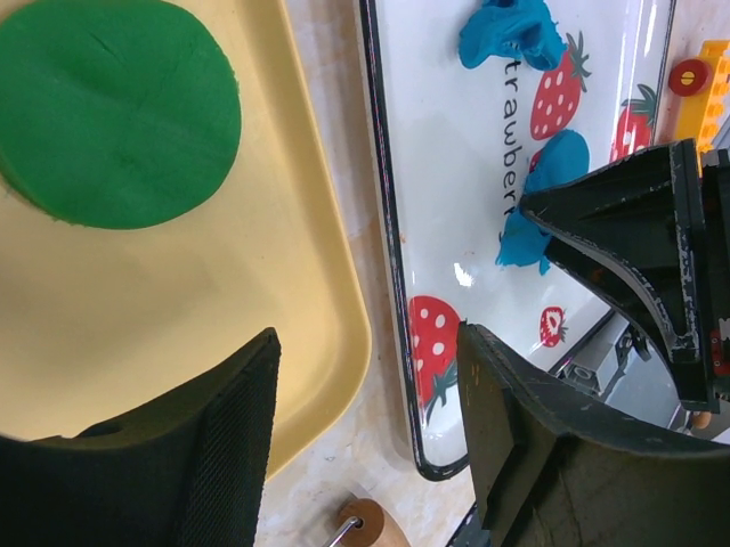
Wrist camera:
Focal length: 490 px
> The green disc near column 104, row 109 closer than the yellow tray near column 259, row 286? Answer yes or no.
yes
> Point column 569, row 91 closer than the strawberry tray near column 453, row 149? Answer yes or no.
no
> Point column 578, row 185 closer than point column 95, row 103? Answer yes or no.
no
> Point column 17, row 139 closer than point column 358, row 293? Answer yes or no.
yes
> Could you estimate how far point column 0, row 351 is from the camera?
12.9 centimeters
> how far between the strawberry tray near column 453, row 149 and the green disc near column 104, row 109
14.8 centimeters
